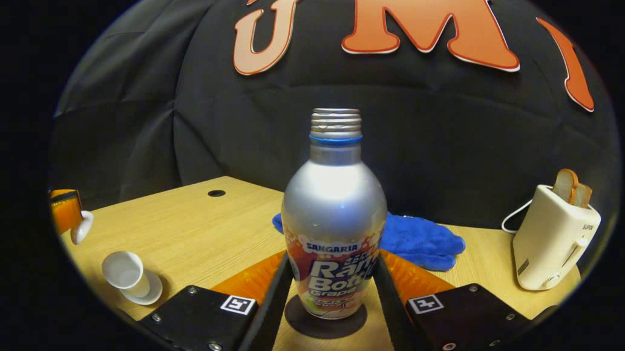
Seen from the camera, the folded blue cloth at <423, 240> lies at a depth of 0.304 metres.
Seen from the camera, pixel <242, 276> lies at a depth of 0.103 metres.
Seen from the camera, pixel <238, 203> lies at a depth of 0.482 metres.
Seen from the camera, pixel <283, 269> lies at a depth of 0.117 metres.
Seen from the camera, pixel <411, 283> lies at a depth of 0.085 metres.
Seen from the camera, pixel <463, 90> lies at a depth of 0.230 metres.
